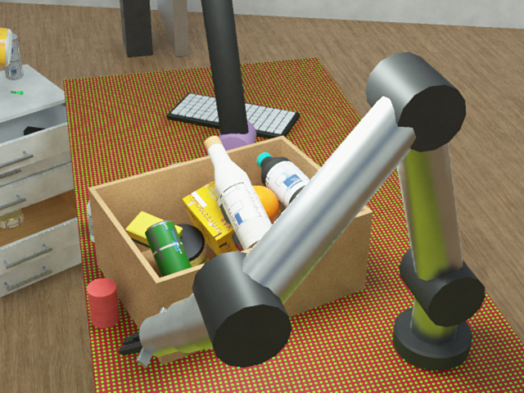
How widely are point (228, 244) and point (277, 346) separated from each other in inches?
17.93

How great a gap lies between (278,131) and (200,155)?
0.657ft

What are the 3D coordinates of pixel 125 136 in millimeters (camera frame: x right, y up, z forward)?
(-322, 142, 1980)

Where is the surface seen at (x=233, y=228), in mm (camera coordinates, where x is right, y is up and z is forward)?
(-48, -55, 1435)

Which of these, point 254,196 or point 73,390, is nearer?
point 254,196

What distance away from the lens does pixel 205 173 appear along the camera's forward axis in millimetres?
1582

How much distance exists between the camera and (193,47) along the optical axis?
13.261 feet

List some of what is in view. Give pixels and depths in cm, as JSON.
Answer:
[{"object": "keyboard", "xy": [256, 114], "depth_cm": 204.6}]

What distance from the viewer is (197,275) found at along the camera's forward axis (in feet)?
3.43

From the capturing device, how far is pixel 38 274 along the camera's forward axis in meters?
2.48

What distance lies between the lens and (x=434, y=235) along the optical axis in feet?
4.01

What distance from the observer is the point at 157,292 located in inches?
50.08

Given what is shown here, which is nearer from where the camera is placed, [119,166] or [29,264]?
[119,166]

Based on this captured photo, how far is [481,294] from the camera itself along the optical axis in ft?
4.25

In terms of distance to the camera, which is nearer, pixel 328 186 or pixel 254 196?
pixel 328 186

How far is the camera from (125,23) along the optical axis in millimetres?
3834

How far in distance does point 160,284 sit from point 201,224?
228mm

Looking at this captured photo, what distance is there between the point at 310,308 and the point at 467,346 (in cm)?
27.8
